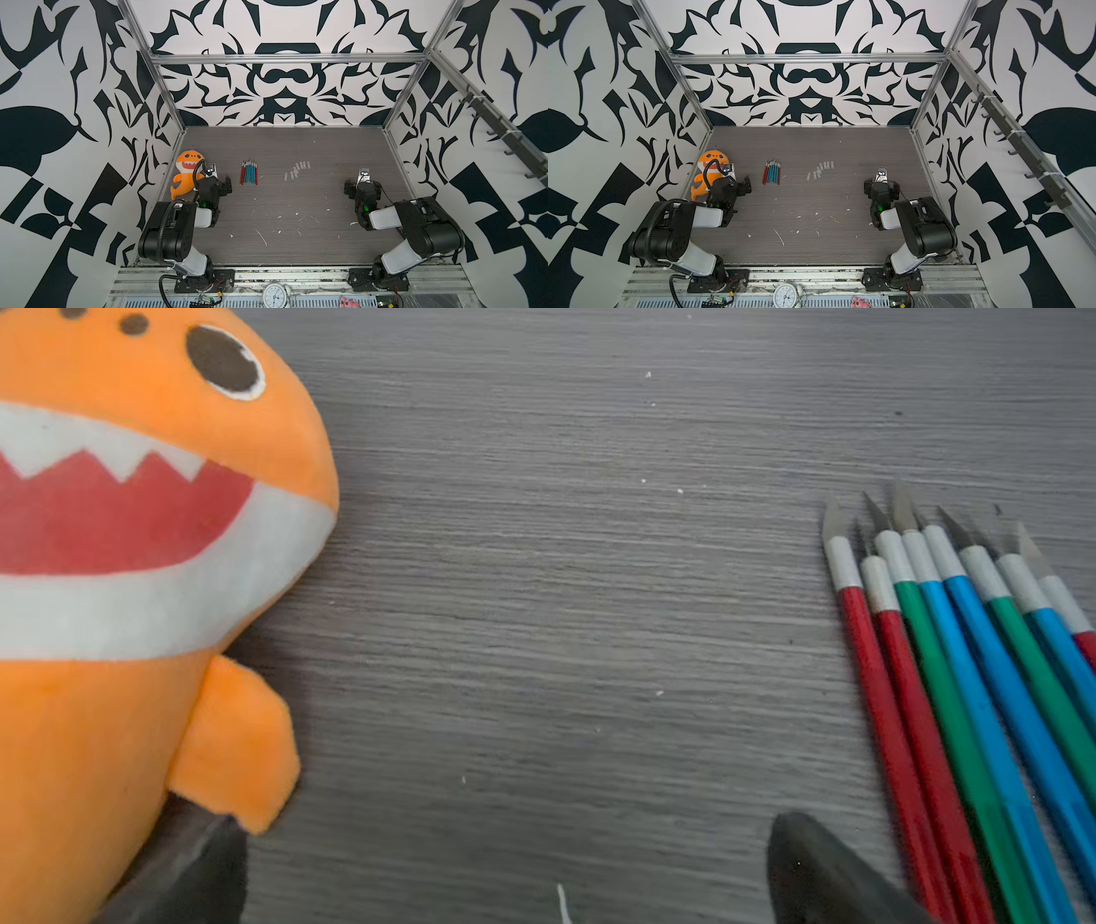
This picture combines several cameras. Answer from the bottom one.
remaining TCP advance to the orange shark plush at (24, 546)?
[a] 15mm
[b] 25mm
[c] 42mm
c
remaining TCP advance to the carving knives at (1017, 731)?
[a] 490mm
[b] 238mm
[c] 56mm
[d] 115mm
c
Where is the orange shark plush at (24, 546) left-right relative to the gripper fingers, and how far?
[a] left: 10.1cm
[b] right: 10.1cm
a
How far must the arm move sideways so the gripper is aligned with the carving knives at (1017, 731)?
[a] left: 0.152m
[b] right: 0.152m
b
